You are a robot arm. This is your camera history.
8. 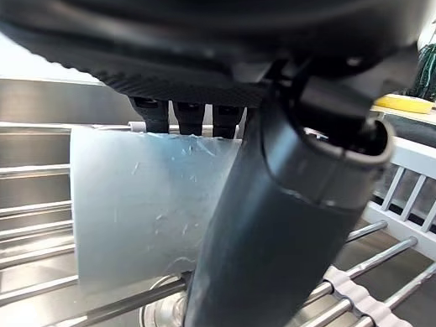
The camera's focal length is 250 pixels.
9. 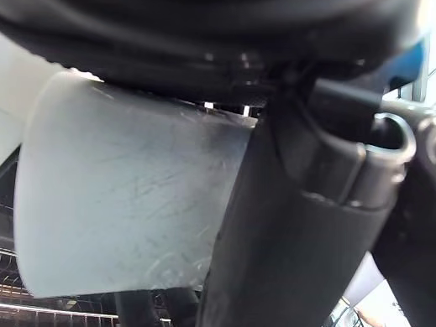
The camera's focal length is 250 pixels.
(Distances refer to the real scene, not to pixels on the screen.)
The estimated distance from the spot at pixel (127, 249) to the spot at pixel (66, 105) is 4.4 centimetres.
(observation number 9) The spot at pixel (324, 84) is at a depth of 5.1 centimetres.
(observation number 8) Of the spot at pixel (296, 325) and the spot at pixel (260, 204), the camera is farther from the spot at pixel (296, 325).
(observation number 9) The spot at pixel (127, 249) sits 7.8 centimetres from the camera.
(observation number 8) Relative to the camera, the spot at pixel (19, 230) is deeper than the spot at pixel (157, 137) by 8.3 centimetres.
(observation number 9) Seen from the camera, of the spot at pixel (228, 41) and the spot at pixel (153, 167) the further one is the spot at pixel (153, 167).
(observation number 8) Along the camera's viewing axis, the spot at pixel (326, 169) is 5.2 centimetres out.
